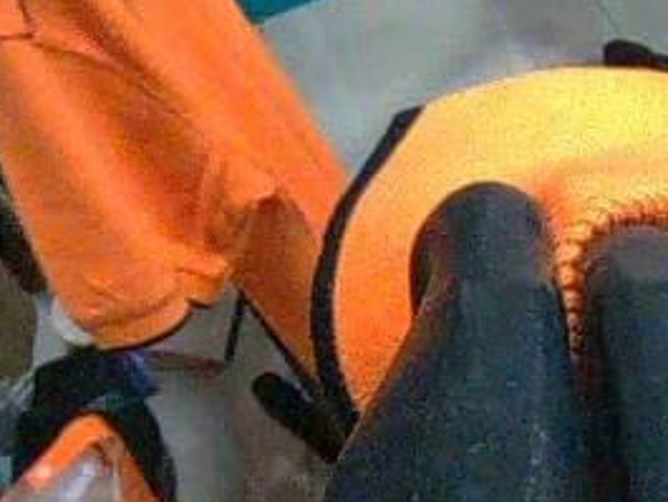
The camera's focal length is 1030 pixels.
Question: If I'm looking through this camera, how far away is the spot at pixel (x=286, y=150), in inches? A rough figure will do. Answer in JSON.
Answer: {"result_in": 30}

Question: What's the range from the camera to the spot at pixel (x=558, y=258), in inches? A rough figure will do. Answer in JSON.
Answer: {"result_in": 3}

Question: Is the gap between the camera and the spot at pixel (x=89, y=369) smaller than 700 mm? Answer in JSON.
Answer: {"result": false}

